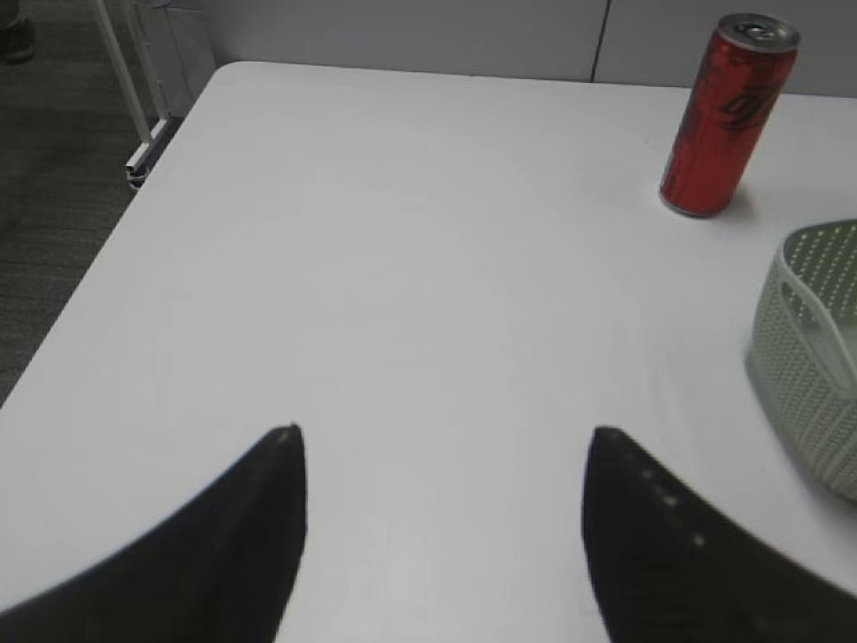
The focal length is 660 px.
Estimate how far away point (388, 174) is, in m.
0.569
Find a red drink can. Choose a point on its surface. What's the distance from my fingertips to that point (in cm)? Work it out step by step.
Where the fingertips would meet: at (444, 480), depth ≈ 12.0 cm
Red drink can: at (751, 52), depth ≈ 42.9 cm
Ahead = object depth - fingertip depth = 42.9 - 12.0 = 30.9 cm
Right of the fingertips ≈ 20.5 cm
Down from the fingertips ≈ -19.4 cm
Straight-line distance = √(ahead² + right² + down²) = √(30.9² + 20.5² + (-19.4)²) = 41.8 cm
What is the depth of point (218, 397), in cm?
41.4
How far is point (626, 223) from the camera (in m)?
0.531
